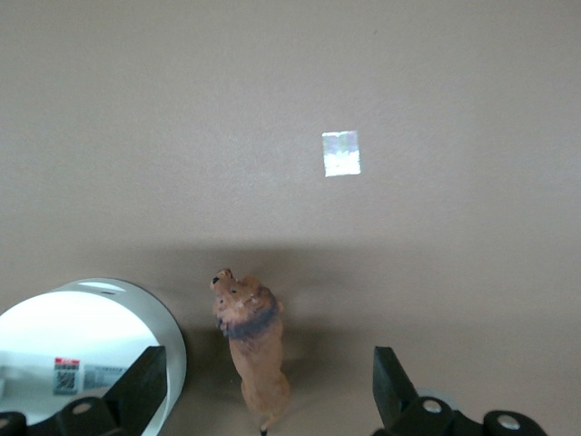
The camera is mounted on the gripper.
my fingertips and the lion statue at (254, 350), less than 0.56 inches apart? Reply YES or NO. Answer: NO.
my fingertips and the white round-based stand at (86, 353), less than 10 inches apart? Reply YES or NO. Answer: YES.
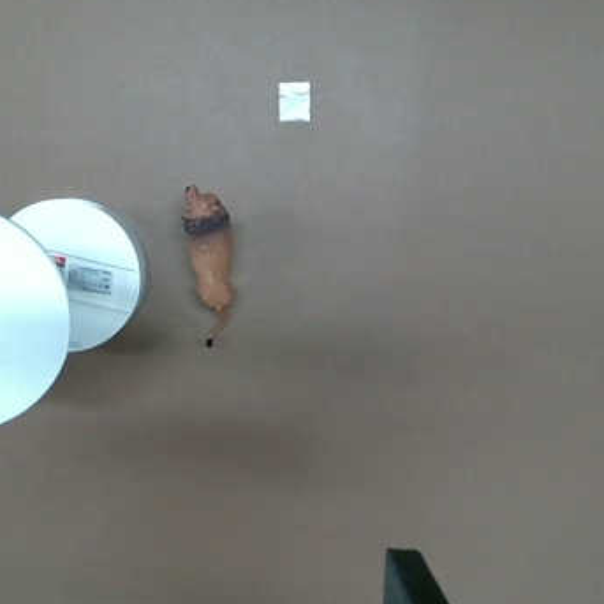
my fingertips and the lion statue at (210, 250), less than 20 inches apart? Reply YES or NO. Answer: YES.
